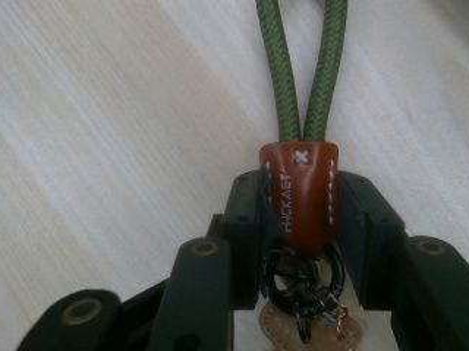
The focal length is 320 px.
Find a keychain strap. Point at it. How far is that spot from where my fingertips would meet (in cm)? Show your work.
Where the fingertips would meet: at (295, 193), depth ~ 11.2 cm
Keychain strap: at (299, 198), depth ~ 8.8 cm
Forward = object depth - fingertip depth = 8.8 - 11.2 = -2.4 cm
Right of the fingertips ~ -0.1 cm
Down from the fingertips ~ 0.0 cm
Distance = sqrt(forward**2 + right**2 + down**2) = sqrt((-2.4)**2 + (-0.1)**2 + 0.0**2) = 2.4 cm
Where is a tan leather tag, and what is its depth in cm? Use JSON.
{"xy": [315, 331], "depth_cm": 9.3}
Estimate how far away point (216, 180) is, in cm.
12.3
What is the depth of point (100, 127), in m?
0.127
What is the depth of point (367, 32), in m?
0.118
